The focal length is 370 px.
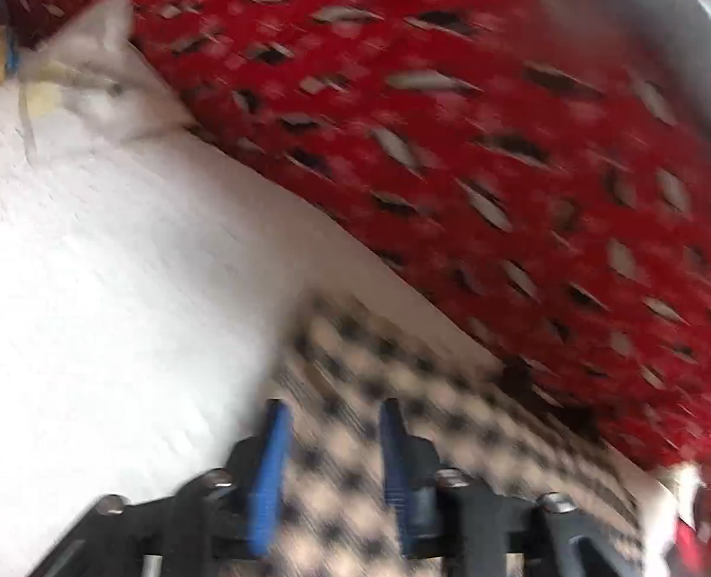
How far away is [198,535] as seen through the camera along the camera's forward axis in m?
0.06

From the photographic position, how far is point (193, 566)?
4.8 cm

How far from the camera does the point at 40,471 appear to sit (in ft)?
0.34

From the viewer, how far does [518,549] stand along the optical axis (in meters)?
0.07

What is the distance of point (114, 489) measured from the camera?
11.9 cm

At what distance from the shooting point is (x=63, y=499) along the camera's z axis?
0.339ft

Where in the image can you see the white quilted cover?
(54, 313)
